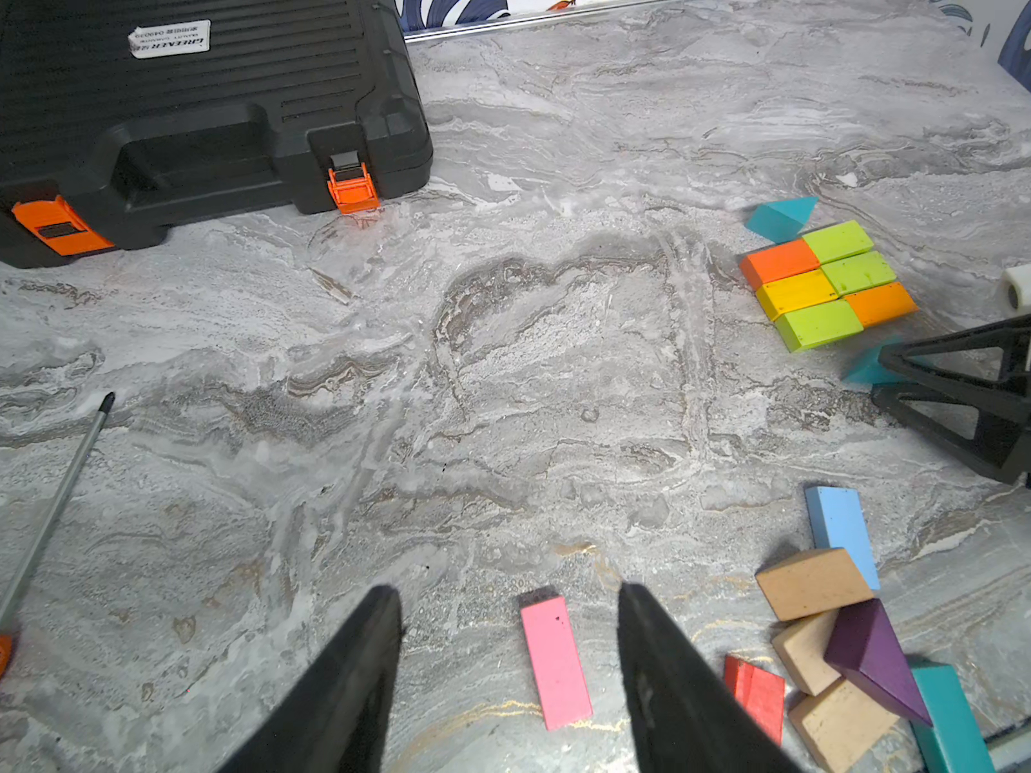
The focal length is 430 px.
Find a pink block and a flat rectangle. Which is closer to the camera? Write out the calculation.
Pink block: pixel (553, 660), depth ~ 26.2 cm
Flat rectangle: pixel (823, 289), depth ~ 37.2 cm
Depths: 26.2 < 37.2
Closer: pink block
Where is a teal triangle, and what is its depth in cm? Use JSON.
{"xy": [779, 218], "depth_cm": 39.4}
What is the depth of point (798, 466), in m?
0.326
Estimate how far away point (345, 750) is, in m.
0.075
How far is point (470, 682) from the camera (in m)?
0.268
